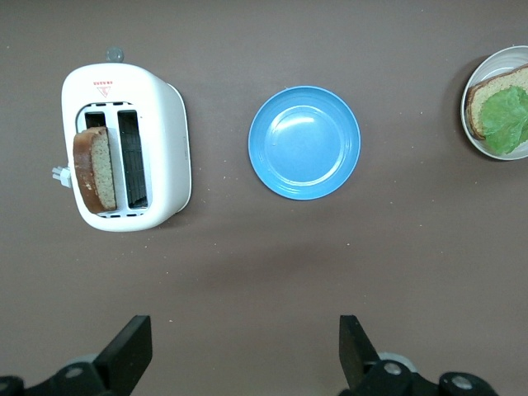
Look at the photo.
A puck slides from the toaster horizontally toward the right border of the image. Will it go over the image's central vertical line?
Options: no | yes
yes
If the toaster were removed, would the number of items to the right of the gripper, from the camera's view, go down?
Options: no | yes
no
